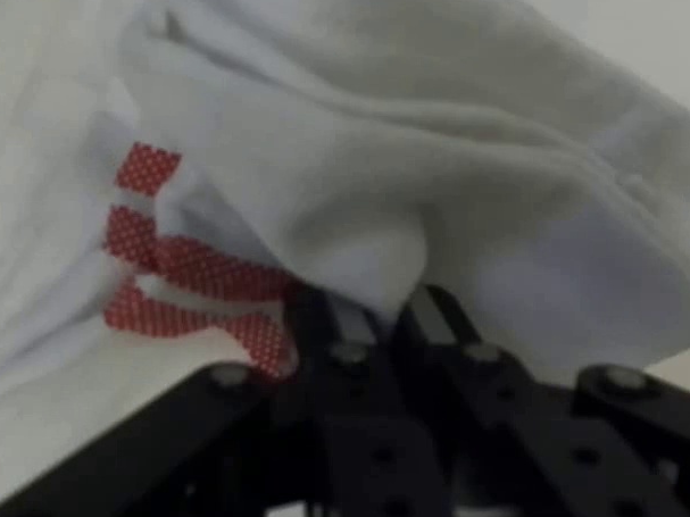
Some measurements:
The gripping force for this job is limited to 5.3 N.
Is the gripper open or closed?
Closed on the fabric

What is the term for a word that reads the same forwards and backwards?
A palindrome

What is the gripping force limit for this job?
The gripping force is limited to 5.3 N.

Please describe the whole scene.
A crumpled white cloth fills most of the view, with patterned red stripes visible on its left side. Black mechanical gripper parts with round fasteners extend across the bottom of the frame and meet the fabric. A pale surface is partly visible at the edges, and the image is somewhat blurry.

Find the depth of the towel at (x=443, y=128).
160 millimeters

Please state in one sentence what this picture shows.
The picture shows a close-up of a white cloth with red patterned markings above the black fingers of a gripper.

